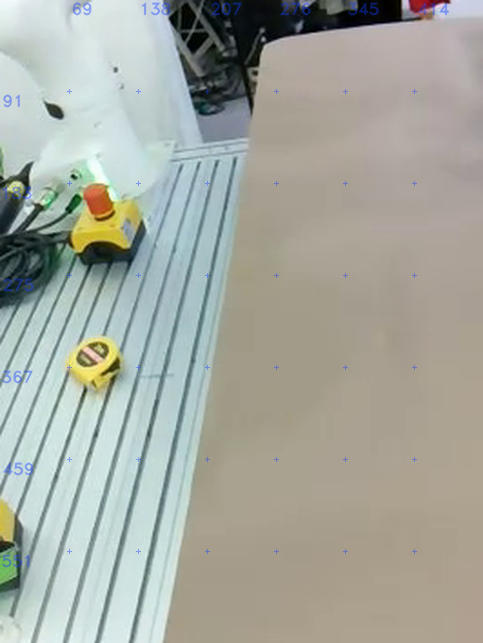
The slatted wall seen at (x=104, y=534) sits 580 millimetres from the camera.
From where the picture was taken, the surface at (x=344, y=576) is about 367 millimetres away.
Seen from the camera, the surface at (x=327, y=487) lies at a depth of 415 millimetres.
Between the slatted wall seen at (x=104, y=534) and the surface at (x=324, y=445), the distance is 256 millimetres.
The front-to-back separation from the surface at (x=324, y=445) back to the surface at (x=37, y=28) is 335 millimetres.
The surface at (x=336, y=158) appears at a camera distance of 705 millimetres.
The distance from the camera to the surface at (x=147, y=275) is 857 millimetres.
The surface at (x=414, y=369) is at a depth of 471 millimetres.
